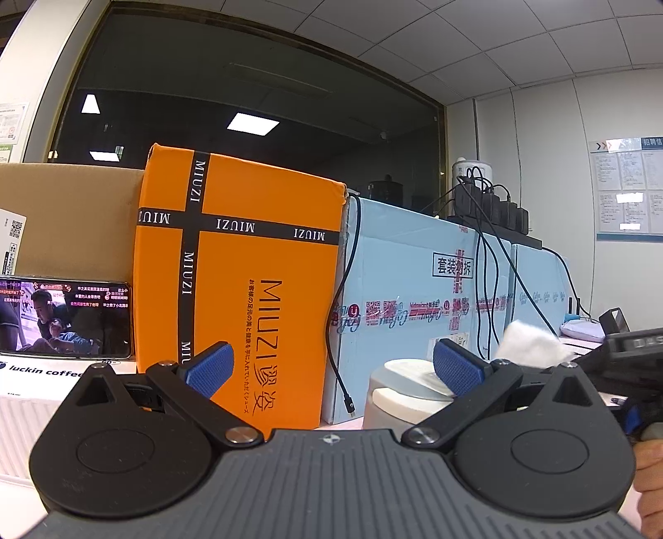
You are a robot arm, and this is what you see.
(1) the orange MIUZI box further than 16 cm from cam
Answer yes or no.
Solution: yes
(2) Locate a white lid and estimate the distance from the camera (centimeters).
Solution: 394,382, 14.0 cm
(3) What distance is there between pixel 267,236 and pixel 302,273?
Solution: 5.6 cm
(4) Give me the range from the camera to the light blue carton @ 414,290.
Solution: 44.4 cm
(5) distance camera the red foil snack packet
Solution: This image doesn't seem to have a red foil snack packet in it.
